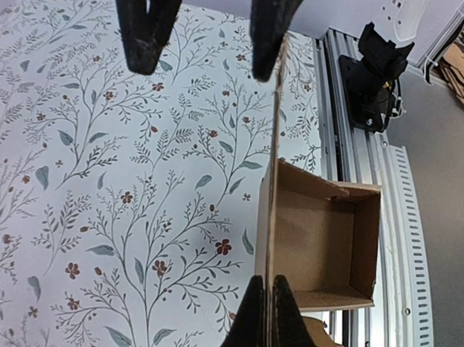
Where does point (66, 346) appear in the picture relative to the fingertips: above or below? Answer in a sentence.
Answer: Point (66, 346) appears below the fingertips in the picture.
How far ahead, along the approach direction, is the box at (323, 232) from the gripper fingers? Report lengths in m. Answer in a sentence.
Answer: The box at (323, 232) lies ahead of the gripper tips, along the gripper axis, by 0.131 m.
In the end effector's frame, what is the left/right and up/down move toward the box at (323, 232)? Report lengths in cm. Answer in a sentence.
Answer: The sideways and vertical offset from the gripper's axis to the box at (323, 232) is 5.0 cm right and 9.6 cm down.
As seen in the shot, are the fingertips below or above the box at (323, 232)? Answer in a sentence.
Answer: In the shot, the fingertips are below the box at (323, 232).
